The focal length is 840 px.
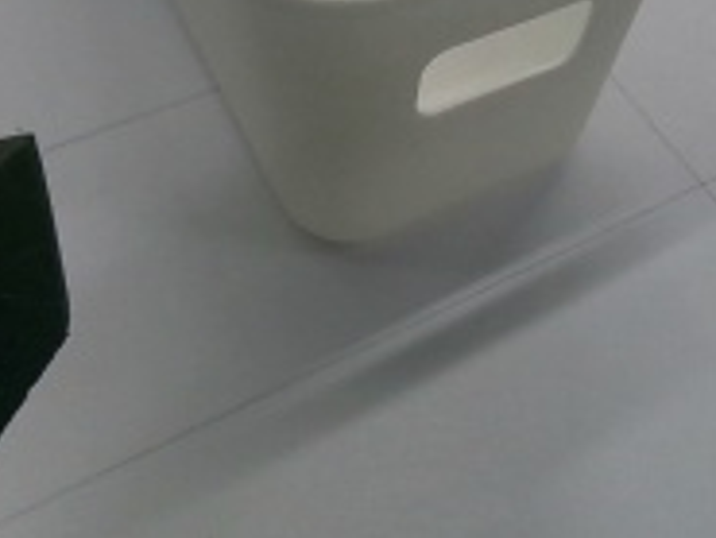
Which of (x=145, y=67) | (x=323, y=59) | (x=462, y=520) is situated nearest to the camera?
(x=323, y=59)

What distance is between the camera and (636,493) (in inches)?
7.48

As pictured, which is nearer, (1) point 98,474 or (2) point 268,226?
(1) point 98,474

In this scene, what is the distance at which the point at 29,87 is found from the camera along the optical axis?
0.819 feet

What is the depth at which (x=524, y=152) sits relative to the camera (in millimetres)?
215

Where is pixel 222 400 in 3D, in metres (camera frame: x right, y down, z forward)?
(-0.032, 0.031, 0.203)

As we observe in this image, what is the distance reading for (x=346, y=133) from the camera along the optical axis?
0.565 feet

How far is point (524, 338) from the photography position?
20.9 centimetres

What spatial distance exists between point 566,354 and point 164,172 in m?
0.12

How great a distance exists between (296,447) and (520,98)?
0.312ft

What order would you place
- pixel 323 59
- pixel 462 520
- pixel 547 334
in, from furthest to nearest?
pixel 547 334 > pixel 462 520 > pixel 323 59

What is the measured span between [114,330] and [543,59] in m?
0.12

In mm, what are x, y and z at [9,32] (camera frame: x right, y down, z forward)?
(-105, -72, 260)

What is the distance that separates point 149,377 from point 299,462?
0.139 ft

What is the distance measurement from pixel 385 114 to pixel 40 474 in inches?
4.40

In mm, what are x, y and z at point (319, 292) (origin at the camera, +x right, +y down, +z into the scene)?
(-9, 6, 216)

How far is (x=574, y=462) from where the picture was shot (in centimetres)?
19.4

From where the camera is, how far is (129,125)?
0.795 ft

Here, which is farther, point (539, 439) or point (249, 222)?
point (249, 222)

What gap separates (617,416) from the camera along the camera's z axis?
0.20m

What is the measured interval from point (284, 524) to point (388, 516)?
2.3 centimetres

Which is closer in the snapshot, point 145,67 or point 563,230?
point 563,230

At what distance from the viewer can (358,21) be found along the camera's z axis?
14.1 centimetres
